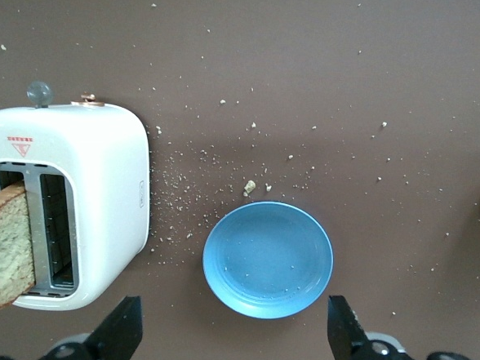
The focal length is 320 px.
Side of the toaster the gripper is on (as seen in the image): right
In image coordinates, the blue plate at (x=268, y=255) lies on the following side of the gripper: right.
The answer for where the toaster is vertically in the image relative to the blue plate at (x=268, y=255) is up.
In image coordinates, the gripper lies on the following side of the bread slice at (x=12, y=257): right.
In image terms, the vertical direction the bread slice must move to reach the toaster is up.
